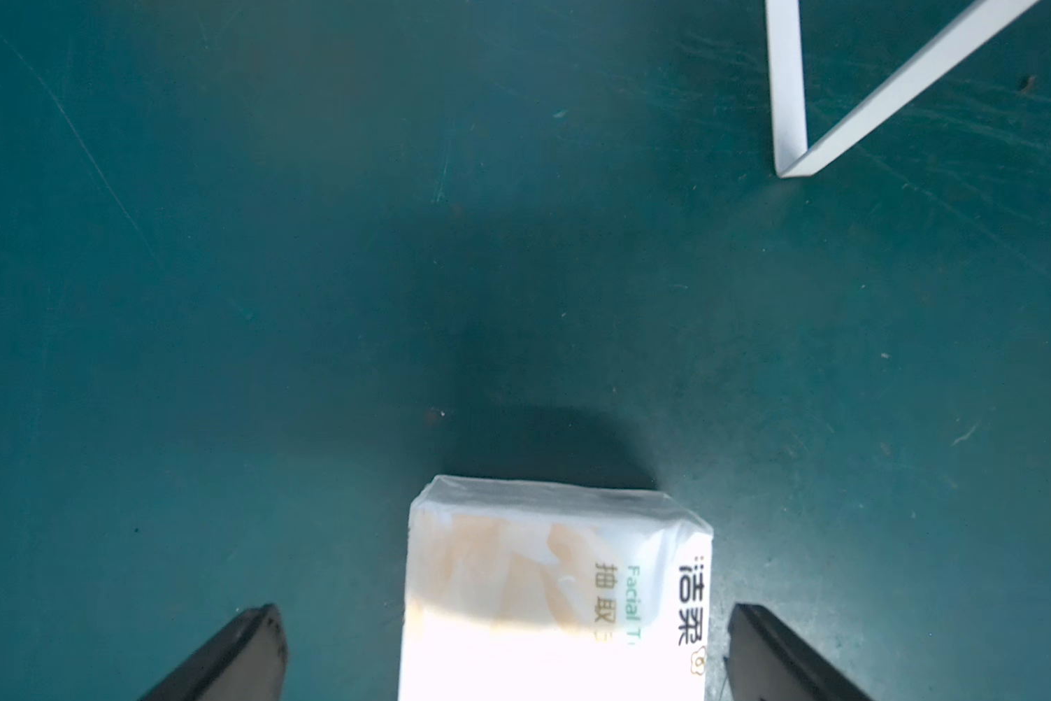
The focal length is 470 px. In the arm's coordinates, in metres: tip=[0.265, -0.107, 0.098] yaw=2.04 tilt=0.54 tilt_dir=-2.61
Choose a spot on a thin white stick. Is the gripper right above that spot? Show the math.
Thin white stick: pixel (984, 11)
Spot straight below the gripper: (511, 539)
Error right in the picture: about 0.094 m
Error up in the picture: about 0.108 m
Picture right, in the arm's axes = (cos(yaw), sin(yaw)) = (cos(2.04), sin(2.04)) = (-0.452, 0.892)
Picture up, in the arm's axes = (-sin(yaw), cos(yaw)) = (-0.892, -0.452)
Move = error right * picture right + error up * picture up = 0.094 * (-0.452, 0.892) + 0.108 * (-0.892, -0.452) = (-0.139, 0.035) m
New position = tip + move = (0.265, -0.107) + (-0.139, 0.035) = (0.126, -0.072) m
Distance to move = sqrt((-0.139)^2 + 0.035^2) = 0.143 m
Lined up (within 0.02 m)? 0.143 >= 0.02, so no
